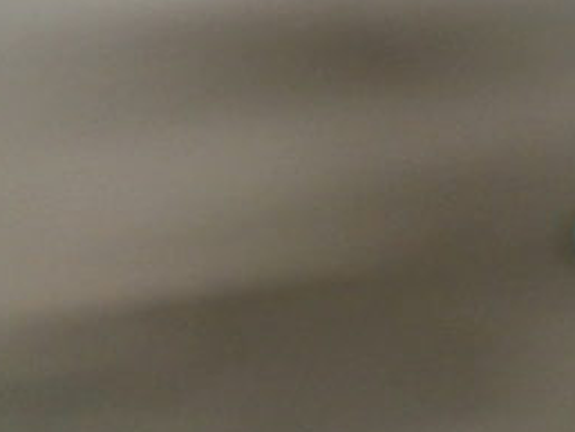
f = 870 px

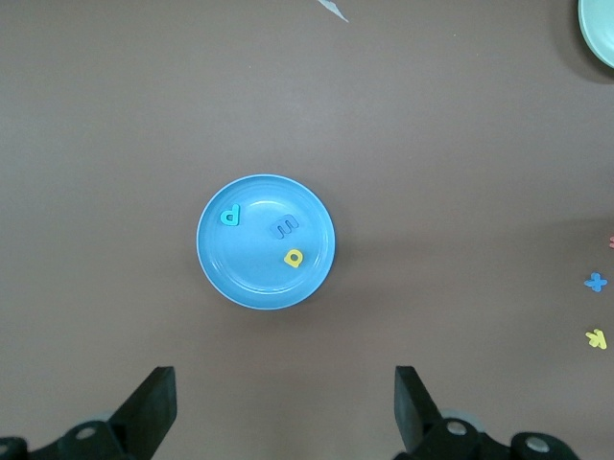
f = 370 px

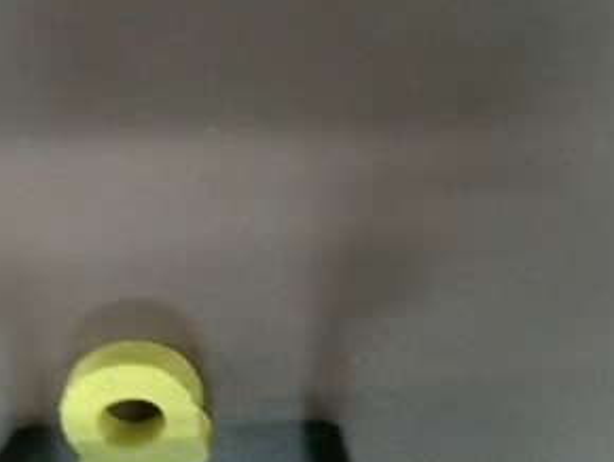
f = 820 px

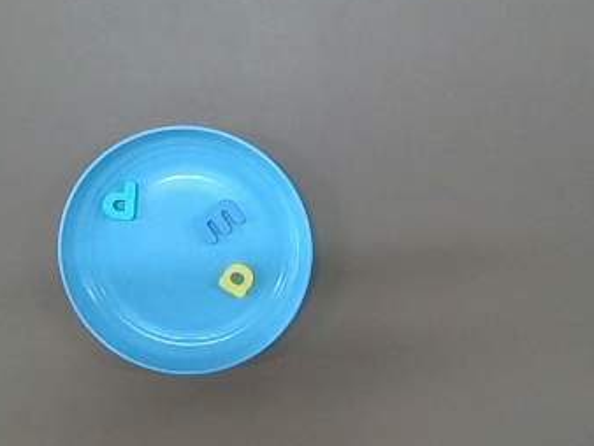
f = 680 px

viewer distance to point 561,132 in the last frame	21.9 in
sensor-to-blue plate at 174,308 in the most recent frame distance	21.7 in
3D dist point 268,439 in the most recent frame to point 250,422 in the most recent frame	0.9 in
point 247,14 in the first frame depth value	8.7 in
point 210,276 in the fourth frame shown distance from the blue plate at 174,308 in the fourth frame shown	1.5 in
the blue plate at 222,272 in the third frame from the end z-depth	21.7 in
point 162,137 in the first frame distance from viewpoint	9.1 in
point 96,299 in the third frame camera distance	5.6 in
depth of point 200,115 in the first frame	9.0 in
